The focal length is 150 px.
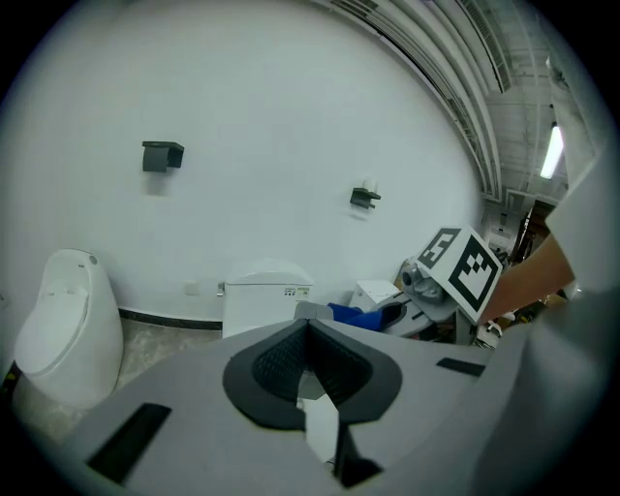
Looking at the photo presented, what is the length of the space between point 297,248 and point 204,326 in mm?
839

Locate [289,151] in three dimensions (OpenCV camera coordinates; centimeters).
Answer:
(-9.9, -49.9, 65.2)

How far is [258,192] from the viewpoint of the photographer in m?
0.68

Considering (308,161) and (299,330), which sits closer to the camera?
(299,330)

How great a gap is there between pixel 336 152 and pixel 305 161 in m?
0.20

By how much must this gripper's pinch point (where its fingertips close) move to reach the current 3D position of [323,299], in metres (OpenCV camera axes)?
(0.101, 0.327, 0.968)

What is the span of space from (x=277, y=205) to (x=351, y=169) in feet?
1.63

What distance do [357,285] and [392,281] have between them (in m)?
0.60

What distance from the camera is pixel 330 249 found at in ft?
3.09

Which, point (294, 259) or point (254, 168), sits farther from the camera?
point (294, 259)

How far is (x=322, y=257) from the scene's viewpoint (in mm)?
940

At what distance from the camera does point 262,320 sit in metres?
0.57

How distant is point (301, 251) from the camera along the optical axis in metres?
0.88

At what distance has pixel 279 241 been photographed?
0.81 metres

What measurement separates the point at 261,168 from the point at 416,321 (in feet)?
2.56

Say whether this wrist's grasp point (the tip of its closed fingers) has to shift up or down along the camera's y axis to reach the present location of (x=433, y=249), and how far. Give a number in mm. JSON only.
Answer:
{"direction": "up", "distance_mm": 54}

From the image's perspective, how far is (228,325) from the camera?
1.636ft

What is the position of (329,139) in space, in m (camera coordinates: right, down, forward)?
(0.117, -0.617, 0.689)

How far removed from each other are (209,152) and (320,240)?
2.478ft

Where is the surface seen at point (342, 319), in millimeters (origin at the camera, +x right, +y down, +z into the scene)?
(42, 86, 169)

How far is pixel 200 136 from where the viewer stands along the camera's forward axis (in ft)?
1.56

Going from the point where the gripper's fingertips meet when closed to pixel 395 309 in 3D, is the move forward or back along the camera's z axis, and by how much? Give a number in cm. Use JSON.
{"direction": "forward", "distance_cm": 5.4}

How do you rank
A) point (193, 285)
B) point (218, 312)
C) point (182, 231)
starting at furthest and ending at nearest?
point (218, 312) > point (193, 285) > point (182, 231)

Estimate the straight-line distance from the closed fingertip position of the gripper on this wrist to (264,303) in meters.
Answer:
0.52

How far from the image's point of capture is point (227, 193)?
0.62 m

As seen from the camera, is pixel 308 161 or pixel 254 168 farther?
pixel 308 161

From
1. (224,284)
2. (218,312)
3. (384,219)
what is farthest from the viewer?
(384,219)
